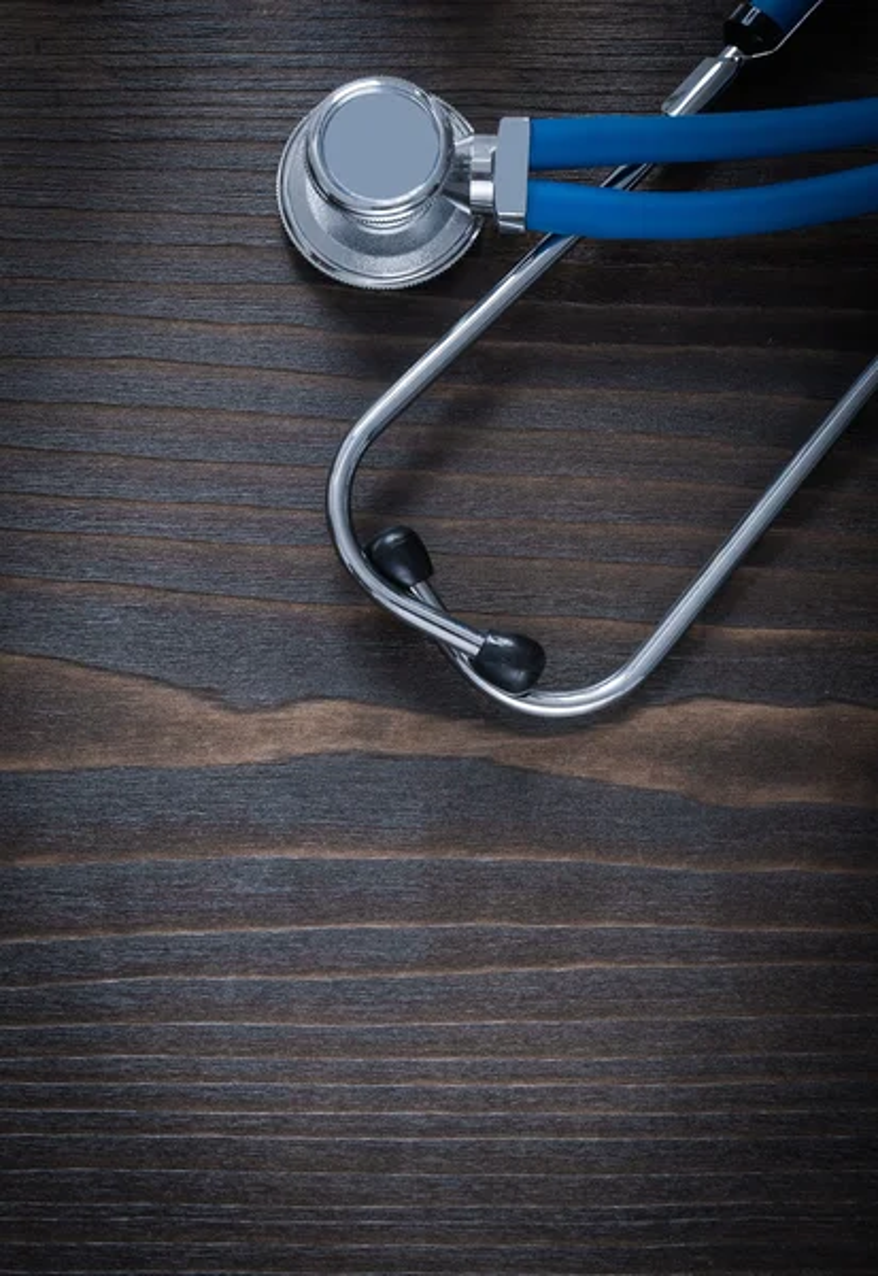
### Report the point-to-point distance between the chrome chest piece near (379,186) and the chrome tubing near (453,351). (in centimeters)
Approximately 3.9cm

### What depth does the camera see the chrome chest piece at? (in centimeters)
Approximately 52.4cm

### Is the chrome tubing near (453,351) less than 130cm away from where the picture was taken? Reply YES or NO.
YES

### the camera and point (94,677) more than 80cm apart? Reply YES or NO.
NO

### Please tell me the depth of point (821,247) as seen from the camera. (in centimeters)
Approximately 55.7cm

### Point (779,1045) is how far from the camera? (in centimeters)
Approximately 52.4cm

